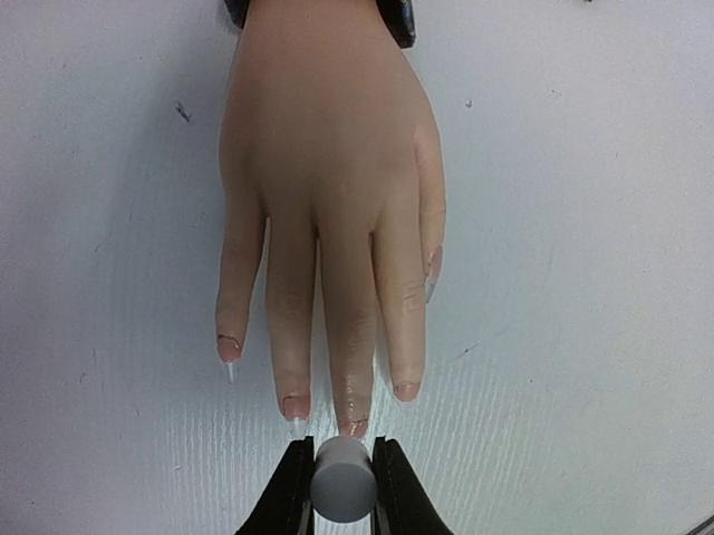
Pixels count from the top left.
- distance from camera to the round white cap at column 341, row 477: 7.2 centimetres.
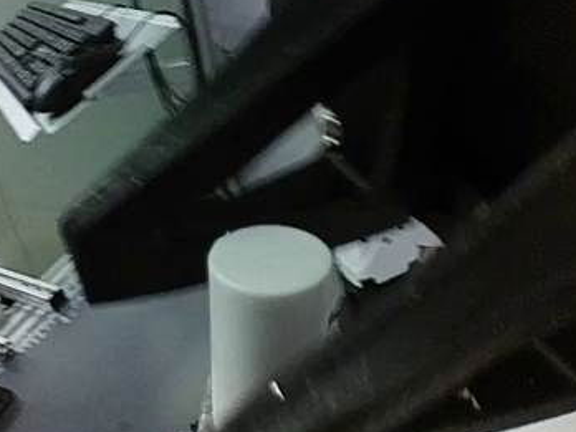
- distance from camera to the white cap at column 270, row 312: 6.5 centimetres.
